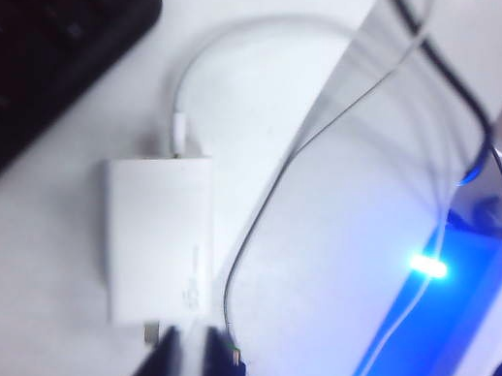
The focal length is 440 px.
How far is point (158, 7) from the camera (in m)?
0.174
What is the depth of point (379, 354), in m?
0.313
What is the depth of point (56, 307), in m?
0.196
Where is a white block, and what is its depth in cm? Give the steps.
Position in the image: (161, 238)
Edges: (158, 158), (158, 324)
Size in pixels = 324 − 158 = 166 px
Real size ≈ 6.8 cm
Depth = focal length × real size / size in pixels = 440 × 6.8 / 166 = 18.0 cm
